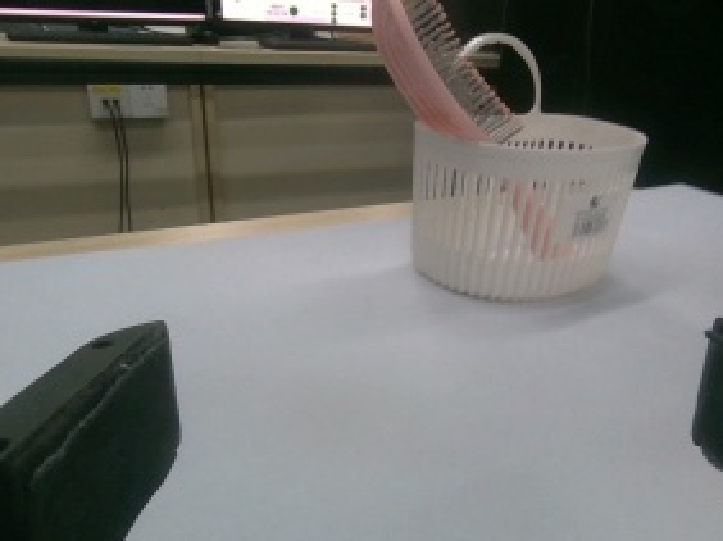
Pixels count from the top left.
Operator: the white basket, width
Tell me briefly.
Robot: 13.7 cm wide.
